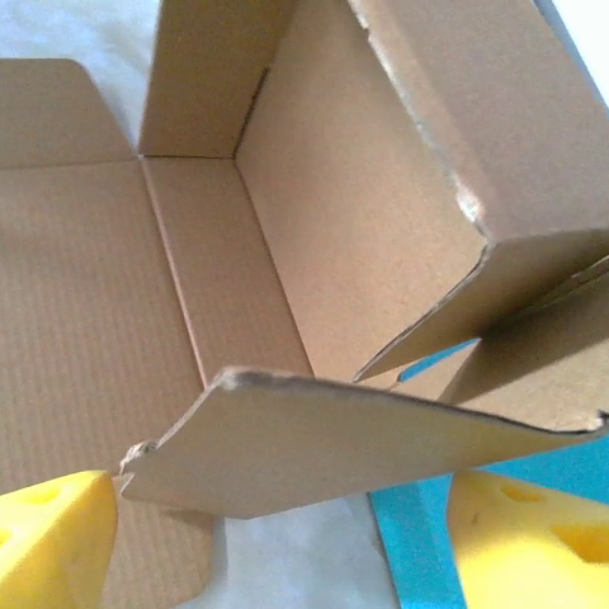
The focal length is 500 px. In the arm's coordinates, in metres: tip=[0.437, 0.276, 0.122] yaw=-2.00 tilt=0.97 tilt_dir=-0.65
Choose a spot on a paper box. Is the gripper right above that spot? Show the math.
Paper box: at (306, 254)
Spot straight below the gripper: (192, 534)
Error right in the image ≈ 0.036 m
Error up in the image ≈ 0.110 m
Image right, in the arm's axes = (cos(yaw), sin(yaw)) = (cos(-2.00), sin(-2.00)) = (-0.416, -0.909)
Image up, in the arm's axes = (-sin(yaw), cos(yaw)) = (0.909, -0.416)
Move = error right × image right + error up × image up = 0.036 × (-0.416, -0.909) + 0.110 × (0.909, -0.416) = (0.085, -0.078) m
Goal = tip + move = (0.437, 0.276) + (0.085, -0.078) = (0.522, 0.198) m
Distance to move = √(0.085² + (-0.078)²) = 0.115 m
Lined up (within 0.02 m)? 0.115 ≥ 0.02, so no
